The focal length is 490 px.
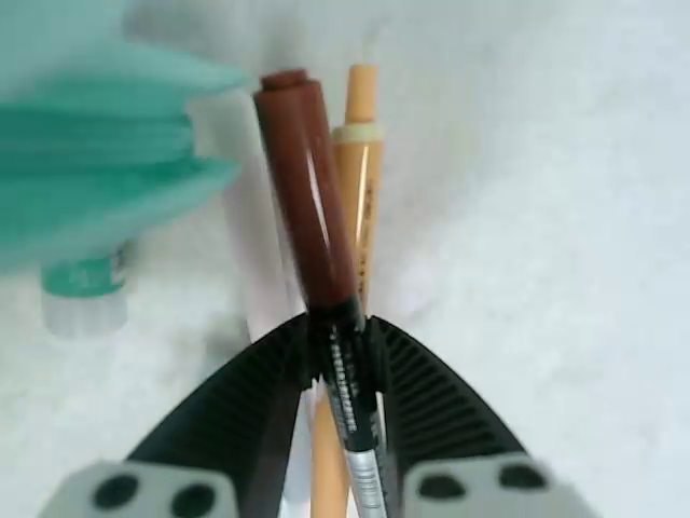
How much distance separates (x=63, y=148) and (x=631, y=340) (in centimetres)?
19.3

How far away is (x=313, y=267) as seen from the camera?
0.116 meters

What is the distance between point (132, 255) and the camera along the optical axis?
0.150 meters

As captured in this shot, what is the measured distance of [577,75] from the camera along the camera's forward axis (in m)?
0.140

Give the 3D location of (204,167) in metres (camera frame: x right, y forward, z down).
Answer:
(-0.038, 0.137, -0.023)

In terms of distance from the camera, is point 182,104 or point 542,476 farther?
point 182,104

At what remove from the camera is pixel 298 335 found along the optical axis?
121 mm

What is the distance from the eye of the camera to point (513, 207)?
0.503ft

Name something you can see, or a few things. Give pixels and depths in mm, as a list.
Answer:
- glue stick (85, 289): 146 mm
- orange pen (358, 162): 124 mm
- pouch (98, 151): 129 mm
- brown-capped pen (314, 206): 108 mm

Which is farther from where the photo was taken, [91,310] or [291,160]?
[91,310]

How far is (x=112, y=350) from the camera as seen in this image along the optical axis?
15.9 centimetres

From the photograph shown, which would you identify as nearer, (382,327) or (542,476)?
(542,476)

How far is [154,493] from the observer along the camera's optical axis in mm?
74

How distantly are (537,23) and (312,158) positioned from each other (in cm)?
7.9

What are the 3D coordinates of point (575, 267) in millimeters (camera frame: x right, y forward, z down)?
(79, 164, 5)

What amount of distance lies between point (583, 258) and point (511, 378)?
50 millimetres

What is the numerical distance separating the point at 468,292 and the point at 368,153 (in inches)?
2.60

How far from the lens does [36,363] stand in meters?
0.158
